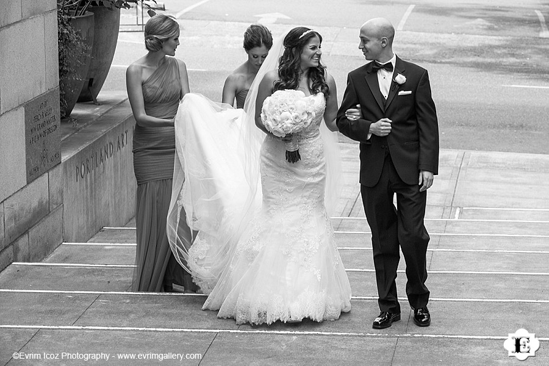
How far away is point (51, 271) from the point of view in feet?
44.4

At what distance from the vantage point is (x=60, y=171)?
15.3m

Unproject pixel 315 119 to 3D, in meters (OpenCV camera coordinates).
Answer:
(0.27, -0.43, 11.02)

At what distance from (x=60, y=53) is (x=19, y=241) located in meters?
4.88

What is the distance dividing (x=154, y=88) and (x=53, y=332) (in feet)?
11.1

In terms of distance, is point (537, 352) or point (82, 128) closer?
point (537, 352)

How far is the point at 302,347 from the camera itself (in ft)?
31.8

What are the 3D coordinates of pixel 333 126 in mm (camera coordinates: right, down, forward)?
(408, -391, 11417)

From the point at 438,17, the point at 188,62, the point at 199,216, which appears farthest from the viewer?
the point at 438,17

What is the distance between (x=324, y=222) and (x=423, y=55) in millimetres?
27793

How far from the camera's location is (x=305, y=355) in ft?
31.0

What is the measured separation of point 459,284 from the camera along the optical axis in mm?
12642

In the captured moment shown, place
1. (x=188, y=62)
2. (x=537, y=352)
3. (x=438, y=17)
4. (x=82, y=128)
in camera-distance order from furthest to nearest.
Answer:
(x=438, y=17)
(x=188, y=62)
(x=82, y=128)
(x=537, y=352)

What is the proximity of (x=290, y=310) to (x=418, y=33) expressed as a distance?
32951 millimetres

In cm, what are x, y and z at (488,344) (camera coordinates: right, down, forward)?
(124, 93, 952)

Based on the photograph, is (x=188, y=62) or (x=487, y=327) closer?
(x=487, y=327)

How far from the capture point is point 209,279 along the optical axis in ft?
40.0

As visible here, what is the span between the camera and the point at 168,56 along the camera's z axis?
44.1ft

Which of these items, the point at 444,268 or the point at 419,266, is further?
the point at 444,268

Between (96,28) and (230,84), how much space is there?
607 centimetres

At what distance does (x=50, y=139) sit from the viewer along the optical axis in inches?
578

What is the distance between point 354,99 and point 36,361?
9.49ft

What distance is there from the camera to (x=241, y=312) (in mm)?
10864
